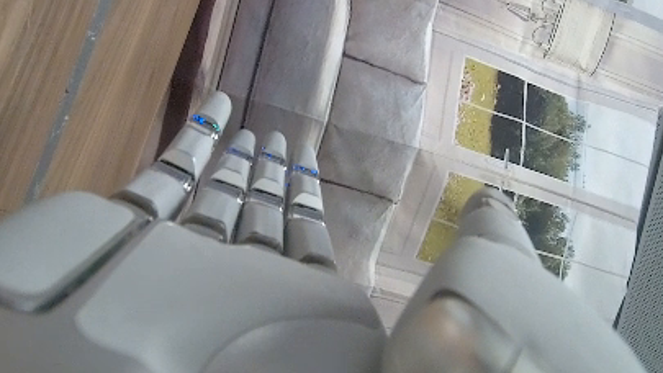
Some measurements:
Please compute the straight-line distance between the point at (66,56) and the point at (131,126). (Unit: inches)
7.6
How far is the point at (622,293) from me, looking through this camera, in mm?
709
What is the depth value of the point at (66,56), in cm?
25.2
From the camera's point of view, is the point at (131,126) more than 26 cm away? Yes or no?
yes
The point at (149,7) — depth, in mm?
365
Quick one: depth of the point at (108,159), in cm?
40.1
